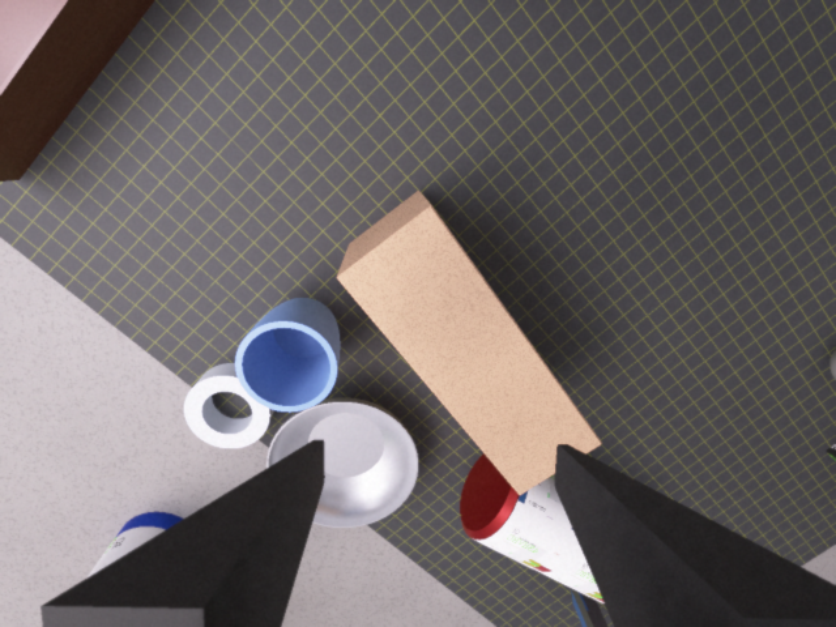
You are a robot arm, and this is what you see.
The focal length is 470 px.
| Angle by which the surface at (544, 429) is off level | 0° |
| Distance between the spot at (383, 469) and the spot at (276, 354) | 5 in |
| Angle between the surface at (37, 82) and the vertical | 0° |
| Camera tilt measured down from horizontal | 70° |
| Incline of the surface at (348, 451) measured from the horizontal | 0° |
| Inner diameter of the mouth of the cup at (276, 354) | 2 in |
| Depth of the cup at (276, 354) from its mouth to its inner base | 2 in |
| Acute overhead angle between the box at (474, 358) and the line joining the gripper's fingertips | 52° |
